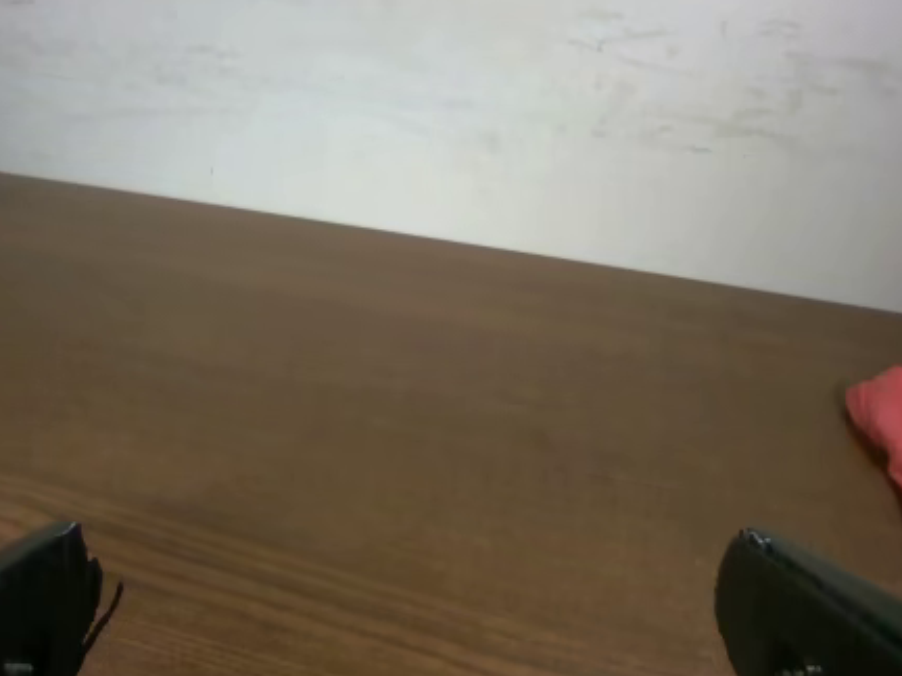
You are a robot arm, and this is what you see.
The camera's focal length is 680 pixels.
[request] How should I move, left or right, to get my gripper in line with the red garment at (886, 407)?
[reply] right
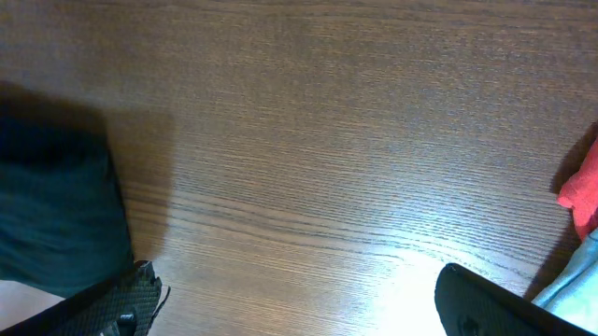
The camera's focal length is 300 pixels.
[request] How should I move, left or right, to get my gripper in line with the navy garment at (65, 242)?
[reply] left
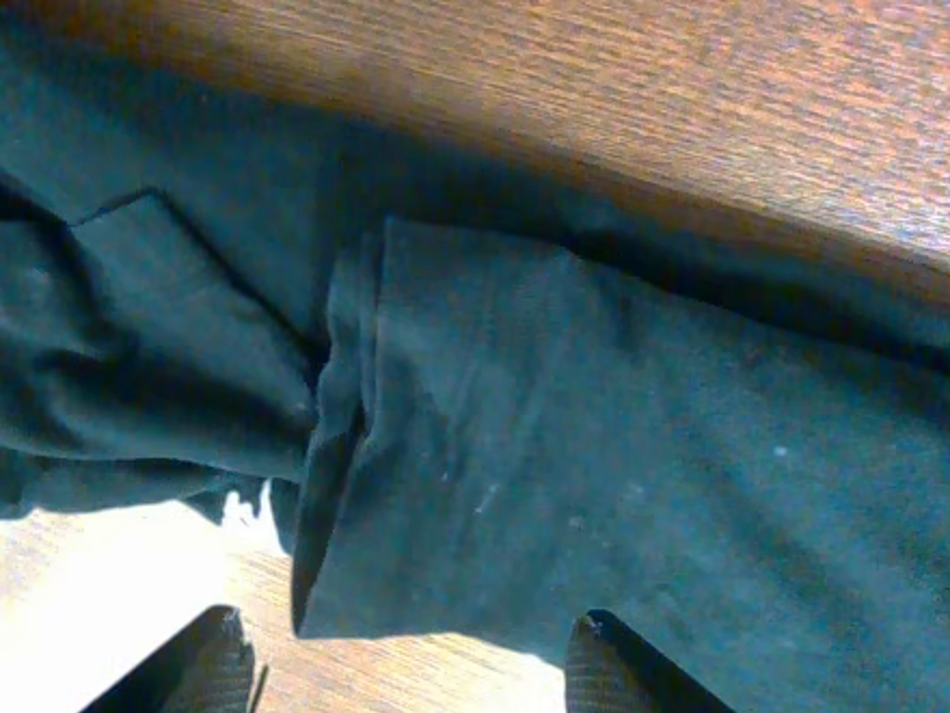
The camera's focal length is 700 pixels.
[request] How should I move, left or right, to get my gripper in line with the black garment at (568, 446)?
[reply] right
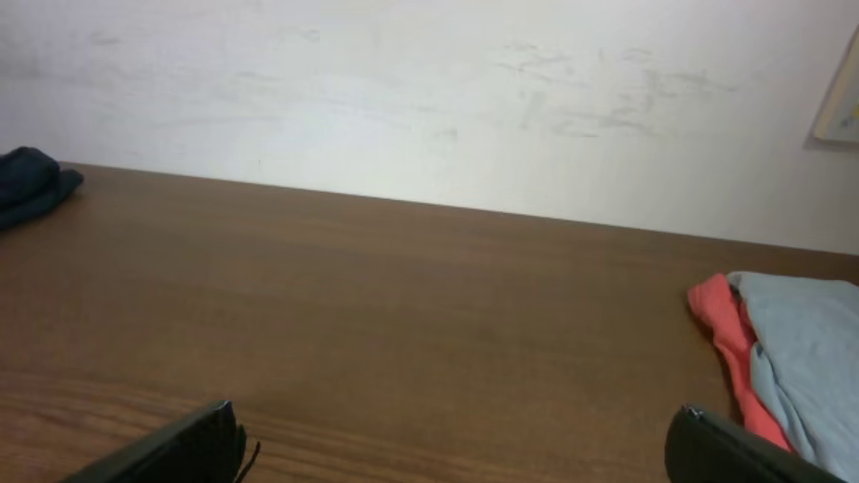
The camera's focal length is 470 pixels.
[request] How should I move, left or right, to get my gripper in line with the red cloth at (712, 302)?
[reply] right
